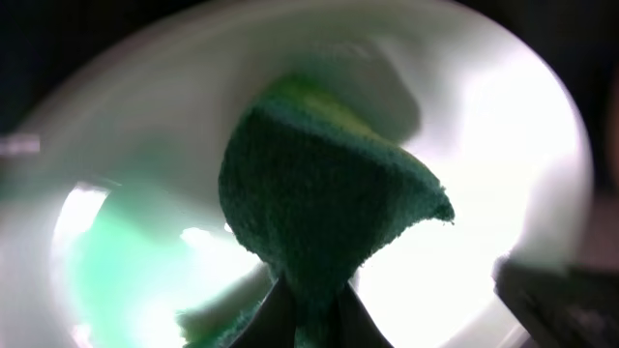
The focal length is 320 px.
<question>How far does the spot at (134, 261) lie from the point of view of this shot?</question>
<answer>approx. 103 mm</answer>
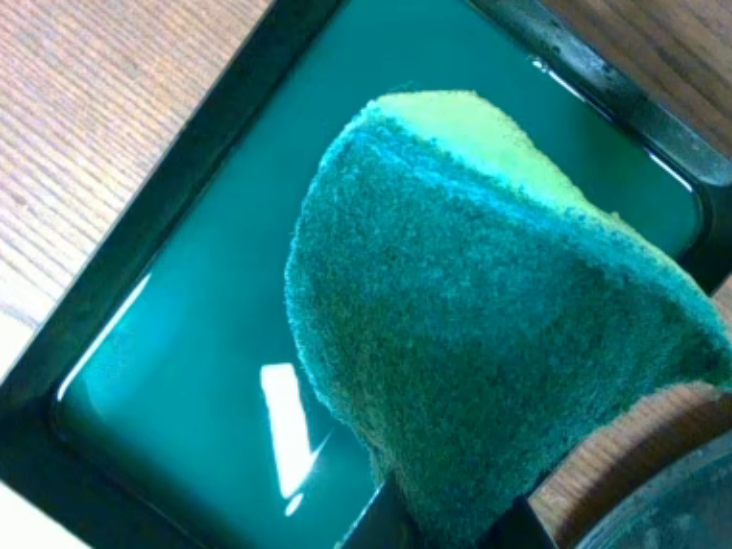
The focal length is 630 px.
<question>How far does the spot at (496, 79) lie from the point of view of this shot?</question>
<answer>approx. 251 mm</answer>
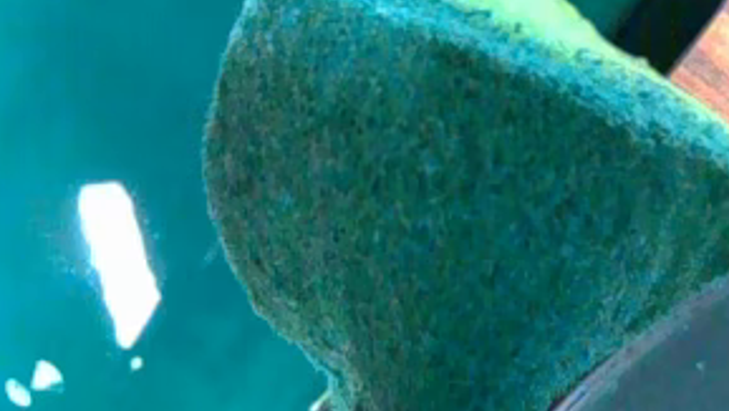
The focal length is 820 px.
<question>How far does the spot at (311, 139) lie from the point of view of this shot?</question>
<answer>approx. 80 mm</answer>
